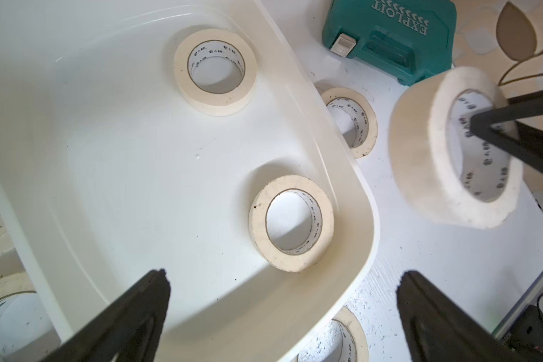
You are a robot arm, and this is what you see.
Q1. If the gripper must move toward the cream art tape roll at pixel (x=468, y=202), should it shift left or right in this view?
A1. Right.

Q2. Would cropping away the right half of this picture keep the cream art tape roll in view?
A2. No.

